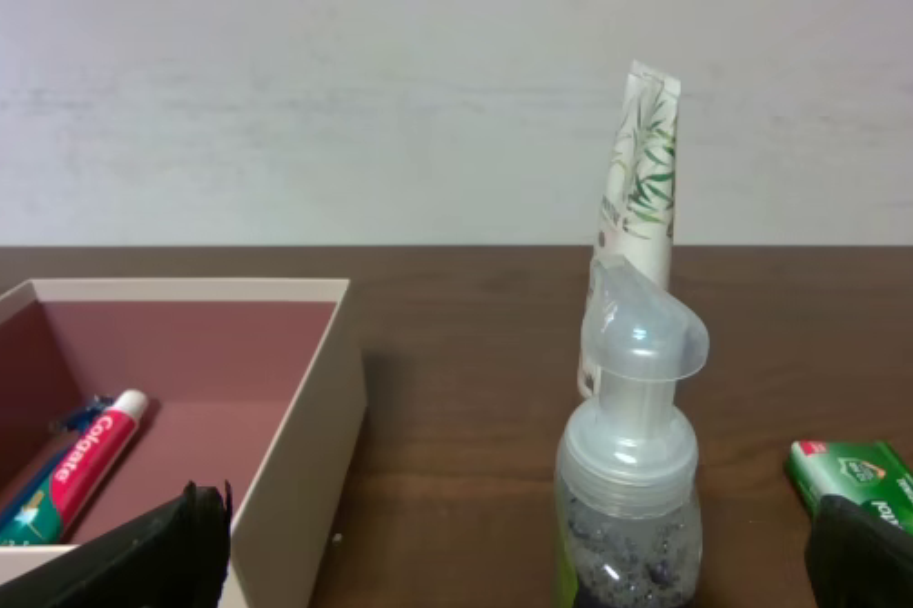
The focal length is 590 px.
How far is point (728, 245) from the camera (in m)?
0.624
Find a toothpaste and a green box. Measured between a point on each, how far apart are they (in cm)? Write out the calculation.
Toothpaste: at (55, 505), depth ≈ 29.1 cm
Green box: at (857, 470), depth ≈ 30.1 cm
Offset in the image plane ≈ 40.6 cm
Depth offset = 30.1 − 29.1 = 1.0 cm
Total distance = √(offset in the image plane² + depth offset²) = √(40.6² + 1.0²) = 40.6 cm
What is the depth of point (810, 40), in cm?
52.3
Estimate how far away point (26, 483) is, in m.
0.324
